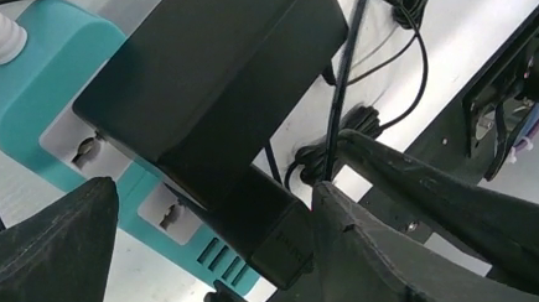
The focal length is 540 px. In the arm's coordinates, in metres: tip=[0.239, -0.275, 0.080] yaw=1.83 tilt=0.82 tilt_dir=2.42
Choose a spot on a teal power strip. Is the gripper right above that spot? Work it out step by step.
Teal power strip: pixel (16, 97)
Going straight down, the gripper lands at: (212, 189)
Error right in the picture ≈ -0.035 m
Error up in the picture ≈ 0.024 m
Picture right, in the arm's axes = (cos(yaw), sin(yaw)) = (cos(1.83), sin(1.83)) = (-0.256, 0.967)
Picture up, in the arm's axes = (-sin(yaw), cos(yaw)) = (-0.967, -0.256)
Move = error right * picture right + error up * picture up = -0.035 * (-0.256, 0.967) + 0.024 * (-0.967, -0.256) = (-0.014, -0.040) m
Target = tip + move = (0.239, -0.275) + (-0.014, -0.040) = (0.225, -0.315) m
Length of the move = sqrt((-0.014)^2 + (-0.040)^2) = 0.042 m
Lined up (within 0.02 m)? 0.042 >= 0.02, so no
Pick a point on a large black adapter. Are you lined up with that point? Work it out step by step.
Large black adapter: pixel (188, 100)
Going straight down, the gripper lands at: (212, 189)
Error right in the picture ≈ -0.004 m
Error up in the picture ≈ 0.027 m
Picture right, in the arm's axes = (cos(yaw), sin(yaw)) = (cos(1.83), sin(1.83)) = (-0.256, 0.967)
Picture up, in the arm's axes = (-sin(yaw), cos(yaw)) = (-0.967, -0.256)
Move = error right * picture right + error up * picture up = -0.004 * (-0.256, 0.967) + 0.027 * (-0.967, -0.256) = (-0.025, -0.011) m
Target = tip + move = (0.239, -0.275) + (-0.025, -0.011) = (0.214, -0.286) m
Length of the move = sqrt((-0.025)^2 + (-0.011)^2) = 0.027 m
Lined up (within 0.02 m)? 0.027 >= 0.02, so no
